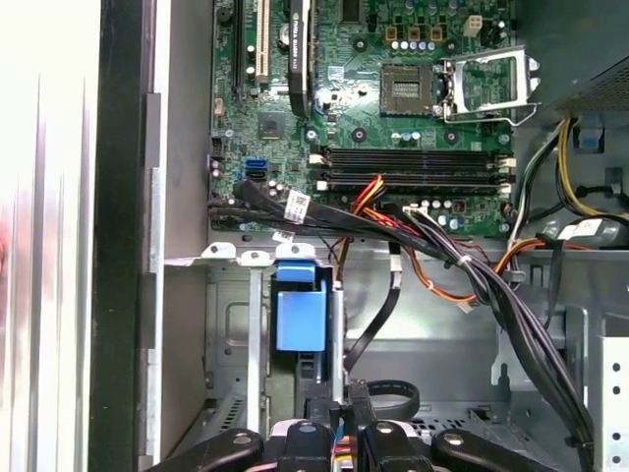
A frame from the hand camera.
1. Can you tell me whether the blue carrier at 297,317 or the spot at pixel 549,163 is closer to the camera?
Should be the blue carrier at 297,317.
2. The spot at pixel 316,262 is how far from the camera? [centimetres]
The camera is 17.7 cm from the spot at pixel 316,262.
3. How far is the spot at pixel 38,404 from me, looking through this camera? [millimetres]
Depth: 330 mm.
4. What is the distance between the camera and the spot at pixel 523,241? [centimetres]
Roughly 29.3 cm.
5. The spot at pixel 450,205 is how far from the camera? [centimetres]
30.4 cm.
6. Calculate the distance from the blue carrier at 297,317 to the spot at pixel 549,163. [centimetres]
roughly 26.7 cm
